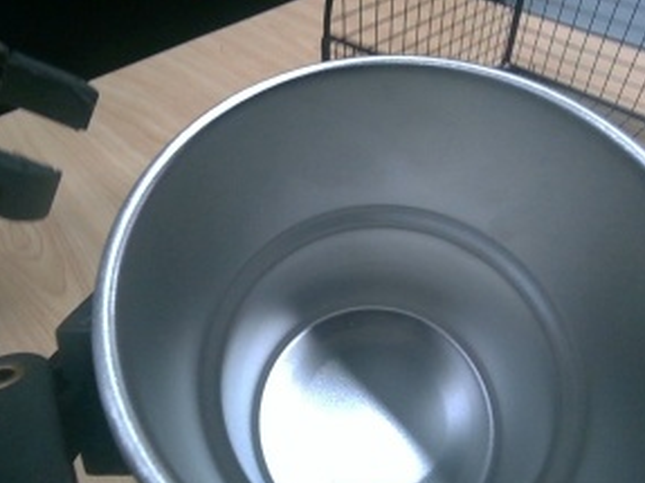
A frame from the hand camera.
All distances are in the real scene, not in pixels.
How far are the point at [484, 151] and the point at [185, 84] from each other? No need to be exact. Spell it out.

Forty centimetres.

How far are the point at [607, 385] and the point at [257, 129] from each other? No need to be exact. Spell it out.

Seven centimetres.

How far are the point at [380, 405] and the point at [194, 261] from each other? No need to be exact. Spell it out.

Five centimetres.

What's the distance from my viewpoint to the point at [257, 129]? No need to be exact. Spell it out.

Nine centimetres.

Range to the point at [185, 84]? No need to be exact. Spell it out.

Forty-four centimetres.

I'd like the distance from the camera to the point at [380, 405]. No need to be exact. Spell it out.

Eleven centimetres.

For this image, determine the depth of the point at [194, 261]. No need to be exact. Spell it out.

Nine centimetres.

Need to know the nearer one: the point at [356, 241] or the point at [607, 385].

The point at [607, 385].

